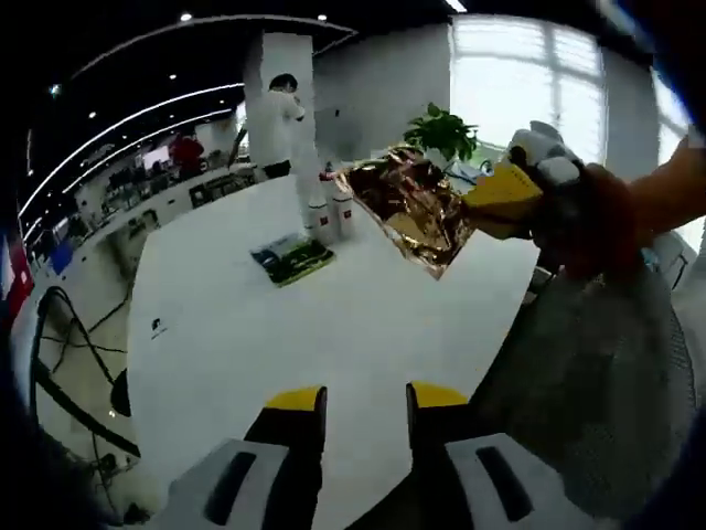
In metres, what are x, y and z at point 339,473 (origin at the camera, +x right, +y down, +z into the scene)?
(-0.020, 0.159, 0.142)

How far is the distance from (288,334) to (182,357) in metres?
0.164

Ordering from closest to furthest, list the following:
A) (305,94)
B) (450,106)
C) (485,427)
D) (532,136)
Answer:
(485,427), (532,136), (450,106), (305,94)

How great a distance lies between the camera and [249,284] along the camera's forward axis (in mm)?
356

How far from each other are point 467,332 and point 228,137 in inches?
256.25

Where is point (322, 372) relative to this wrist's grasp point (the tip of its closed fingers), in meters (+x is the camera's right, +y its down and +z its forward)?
(-0.040, 0.046, 0.102)

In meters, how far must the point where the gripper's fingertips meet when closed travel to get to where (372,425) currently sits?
0.095

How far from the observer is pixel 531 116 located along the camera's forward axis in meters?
1.390

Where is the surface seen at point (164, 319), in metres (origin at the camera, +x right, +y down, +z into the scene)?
(-0.343, 0.068, 0.289)

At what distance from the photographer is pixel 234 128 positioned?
168.62 inches

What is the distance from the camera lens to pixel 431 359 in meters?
0.231

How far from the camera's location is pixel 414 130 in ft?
3.291

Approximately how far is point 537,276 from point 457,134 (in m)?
0.808

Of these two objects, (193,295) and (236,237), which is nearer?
(193,295)

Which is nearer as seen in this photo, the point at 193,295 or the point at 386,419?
the point at 386,419

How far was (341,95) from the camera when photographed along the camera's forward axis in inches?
101.93

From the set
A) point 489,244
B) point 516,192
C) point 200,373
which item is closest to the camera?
point 516,192

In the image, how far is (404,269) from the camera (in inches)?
14.37

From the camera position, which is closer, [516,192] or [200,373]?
[516,192]

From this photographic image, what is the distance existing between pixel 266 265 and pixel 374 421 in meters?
0.319

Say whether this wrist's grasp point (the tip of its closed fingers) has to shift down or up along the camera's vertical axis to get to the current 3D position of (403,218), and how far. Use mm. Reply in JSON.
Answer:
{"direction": "up", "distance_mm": 80}

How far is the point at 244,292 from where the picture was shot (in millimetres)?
340

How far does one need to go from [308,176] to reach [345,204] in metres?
0.089

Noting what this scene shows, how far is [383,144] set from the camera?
264.5 cm

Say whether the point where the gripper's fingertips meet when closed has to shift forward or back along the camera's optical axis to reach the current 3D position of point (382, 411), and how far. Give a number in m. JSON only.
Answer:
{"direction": "forward", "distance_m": 0.064}

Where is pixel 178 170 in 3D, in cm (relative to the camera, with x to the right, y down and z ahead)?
(-307.3, -180.8, 261.6)

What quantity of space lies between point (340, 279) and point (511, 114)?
251.7cm
